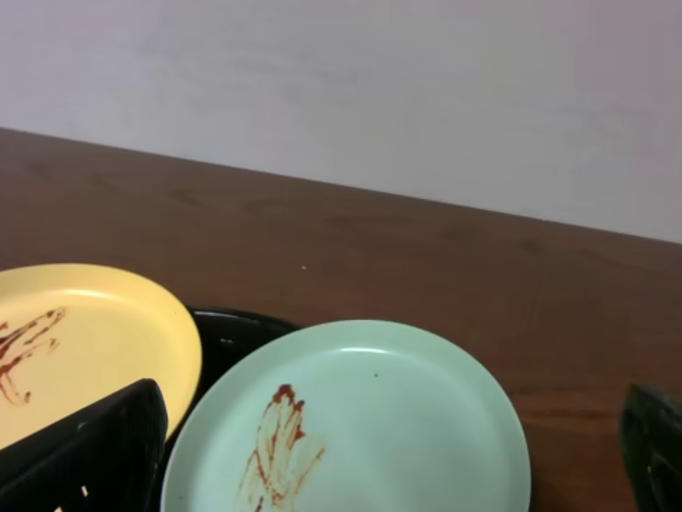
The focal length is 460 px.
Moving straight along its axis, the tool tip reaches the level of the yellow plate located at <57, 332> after 0.17 m.
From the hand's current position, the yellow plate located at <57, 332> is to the left.
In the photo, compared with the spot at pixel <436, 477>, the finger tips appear higher.
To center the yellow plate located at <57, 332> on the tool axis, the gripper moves 0.21 m to the left and 0.10 m down.
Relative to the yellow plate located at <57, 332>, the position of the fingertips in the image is lower.
